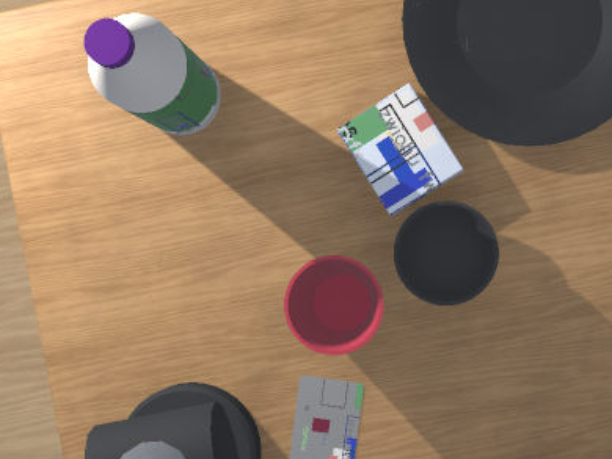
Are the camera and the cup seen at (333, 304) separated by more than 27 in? yes
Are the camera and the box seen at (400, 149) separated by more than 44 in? no
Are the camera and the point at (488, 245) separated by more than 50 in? no
